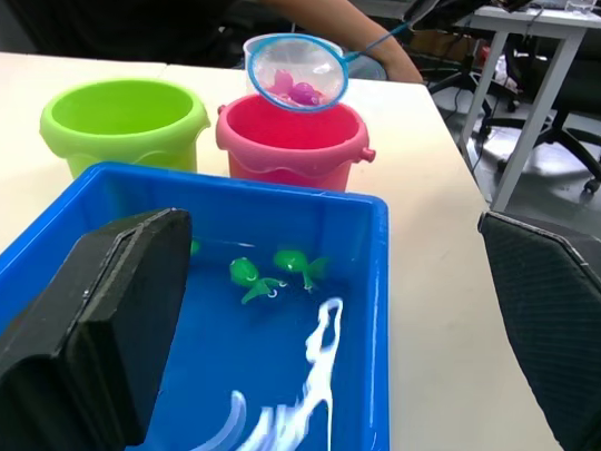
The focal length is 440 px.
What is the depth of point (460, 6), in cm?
27.7
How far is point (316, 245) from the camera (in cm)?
27.9
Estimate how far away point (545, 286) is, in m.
0.073
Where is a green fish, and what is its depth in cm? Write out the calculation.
Pixel: (292, 261)
Opposite edges: (274, 262), (323, 276)
Apparent size = sqrt((323 - 274)^2 + (276 - 262)^2) = 51 px
Real size: about 3.3 cm
Distance from the camera = focal length * real size / apparent size = 440 * 3.3 / 51 = 28.5 cm
